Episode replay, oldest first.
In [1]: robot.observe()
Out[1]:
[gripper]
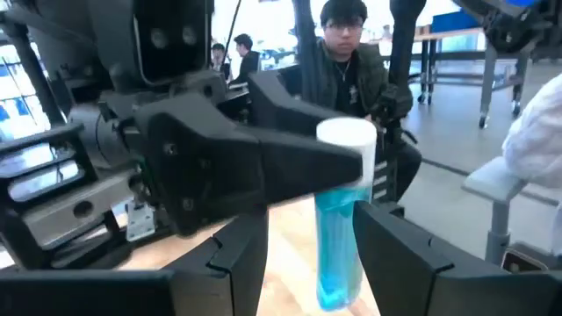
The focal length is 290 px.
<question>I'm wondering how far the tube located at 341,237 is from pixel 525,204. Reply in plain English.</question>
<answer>The distance is about 228.1 cm.</answer>
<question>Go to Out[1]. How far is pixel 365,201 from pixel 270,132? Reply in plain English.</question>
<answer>I get 4.4 cm.</answer>
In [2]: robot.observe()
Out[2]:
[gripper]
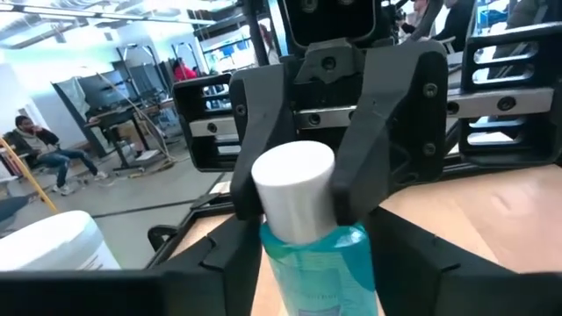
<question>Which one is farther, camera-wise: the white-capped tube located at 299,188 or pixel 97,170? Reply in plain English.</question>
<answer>Pixel 97,170 is further.</answer>
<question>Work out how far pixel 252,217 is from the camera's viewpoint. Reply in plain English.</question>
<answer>Pixel 252,217 sits about 8.4 cm away.</answer>
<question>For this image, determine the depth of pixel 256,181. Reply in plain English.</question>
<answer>The camera is 7.6 cm from pixel 256,181.</answer>
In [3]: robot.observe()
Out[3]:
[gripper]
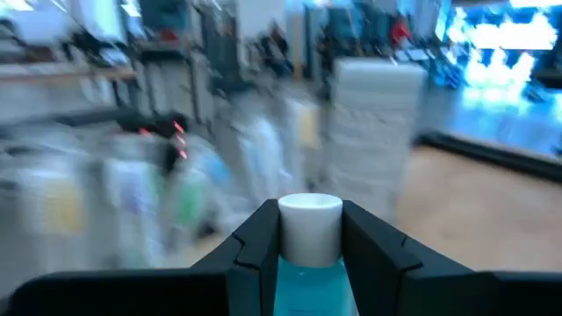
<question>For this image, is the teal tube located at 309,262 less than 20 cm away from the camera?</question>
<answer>Yes.</answer>
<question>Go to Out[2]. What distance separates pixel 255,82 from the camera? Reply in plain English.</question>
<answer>I'd say 12.9 cm.</answer>
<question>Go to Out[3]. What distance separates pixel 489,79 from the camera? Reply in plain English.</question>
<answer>436.5 cm from the camera.</answer>
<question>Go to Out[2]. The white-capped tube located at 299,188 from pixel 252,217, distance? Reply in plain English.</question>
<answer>About 2.1 cm apart.</answer>
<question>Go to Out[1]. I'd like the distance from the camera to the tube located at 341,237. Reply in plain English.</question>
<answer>11.5 cm, roughly.</answer>
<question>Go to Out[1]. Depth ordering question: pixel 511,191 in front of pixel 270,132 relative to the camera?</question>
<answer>No.</answer>
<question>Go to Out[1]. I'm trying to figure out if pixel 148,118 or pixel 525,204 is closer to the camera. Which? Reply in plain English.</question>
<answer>That would be pixel 148,118.</answer>
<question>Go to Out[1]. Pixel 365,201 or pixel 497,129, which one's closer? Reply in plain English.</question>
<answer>Should be pixel 365,201.</answer>
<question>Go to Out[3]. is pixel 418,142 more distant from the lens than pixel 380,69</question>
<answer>Yes.</answer>
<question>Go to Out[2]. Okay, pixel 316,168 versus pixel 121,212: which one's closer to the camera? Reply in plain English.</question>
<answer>It looks like pixel 316,168 is nearer.</answer>
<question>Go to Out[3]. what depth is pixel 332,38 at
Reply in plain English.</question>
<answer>435.8 cm from the camera.</answer>
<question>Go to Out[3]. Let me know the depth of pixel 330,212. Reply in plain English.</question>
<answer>Around 9.1 cm.</answer>
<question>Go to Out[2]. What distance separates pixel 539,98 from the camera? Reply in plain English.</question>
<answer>I'd estimate 11.3 cm.</answer>
